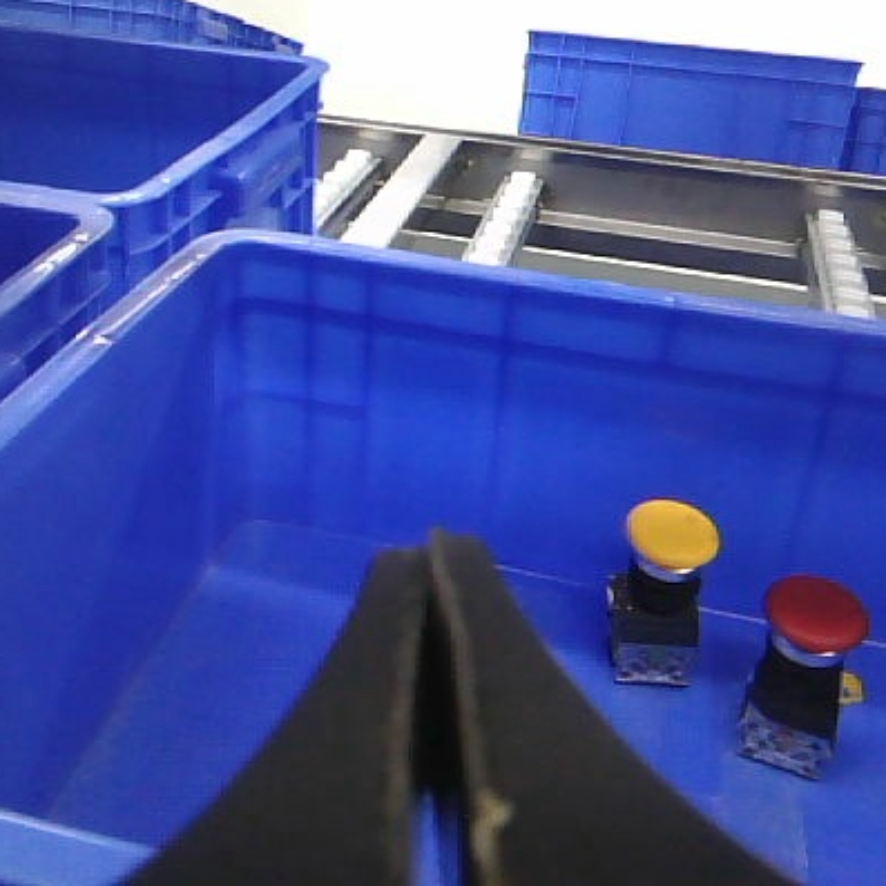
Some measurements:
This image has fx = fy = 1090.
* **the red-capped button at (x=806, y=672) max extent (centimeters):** 7.6
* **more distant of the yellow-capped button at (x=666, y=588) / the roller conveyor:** roller conveyor
